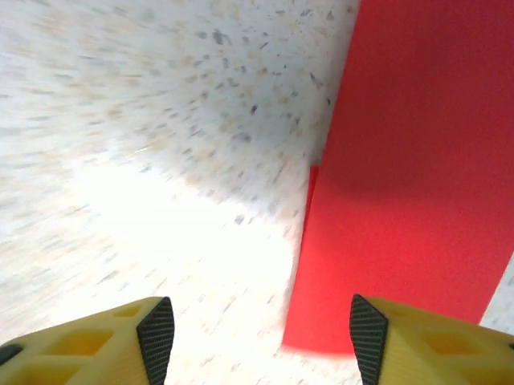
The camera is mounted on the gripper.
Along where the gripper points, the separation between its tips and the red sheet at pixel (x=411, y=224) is 0.049 meters.
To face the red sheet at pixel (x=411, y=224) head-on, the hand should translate 0.065 meters to the right and 0.001 meters up.
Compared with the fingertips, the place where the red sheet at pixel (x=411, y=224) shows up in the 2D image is higher.
